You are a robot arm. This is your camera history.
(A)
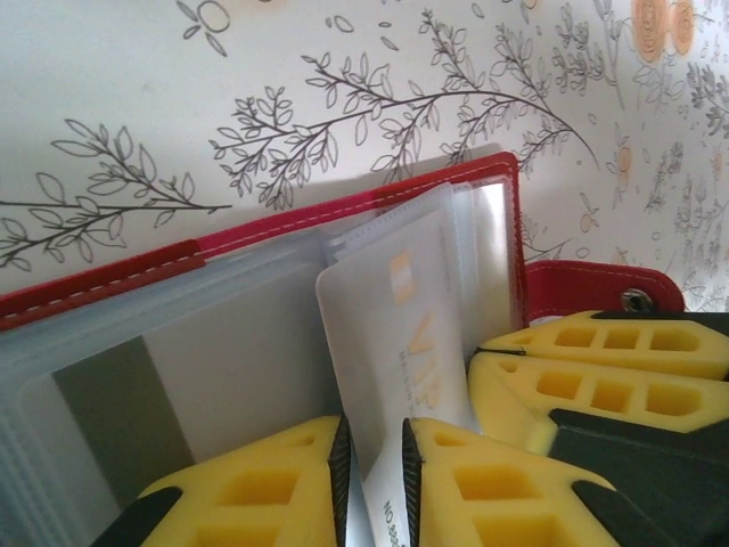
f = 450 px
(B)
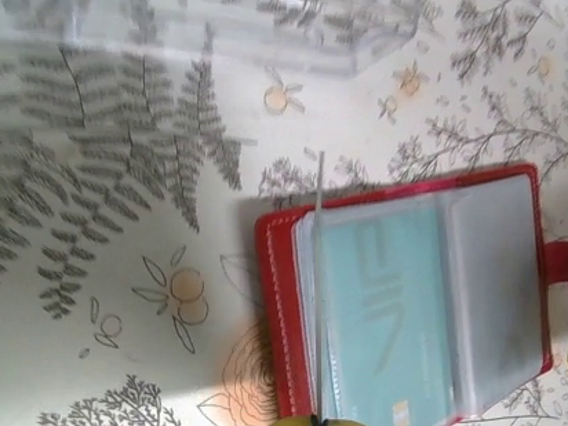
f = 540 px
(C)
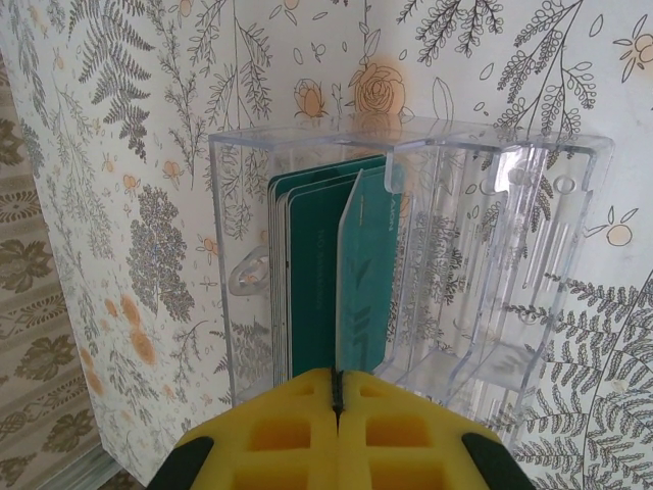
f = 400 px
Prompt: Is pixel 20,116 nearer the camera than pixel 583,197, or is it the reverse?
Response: Pixel 583,197

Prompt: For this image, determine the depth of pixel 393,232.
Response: Approx. 147 mm

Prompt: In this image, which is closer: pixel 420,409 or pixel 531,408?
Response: Pixel 420,409

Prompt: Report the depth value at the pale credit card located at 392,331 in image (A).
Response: Approx. 99 mm

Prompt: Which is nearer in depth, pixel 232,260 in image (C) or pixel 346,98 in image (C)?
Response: Pixel 346,98 in image (C)

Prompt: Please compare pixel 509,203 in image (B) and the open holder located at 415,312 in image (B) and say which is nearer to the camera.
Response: The open holder located at 415,312 in image (B)

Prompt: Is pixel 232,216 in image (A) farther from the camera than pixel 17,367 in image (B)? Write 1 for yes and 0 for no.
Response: 0

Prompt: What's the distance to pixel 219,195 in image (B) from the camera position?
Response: Approx. 168 mm

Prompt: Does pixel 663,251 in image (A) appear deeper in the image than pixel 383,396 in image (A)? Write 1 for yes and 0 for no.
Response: 1

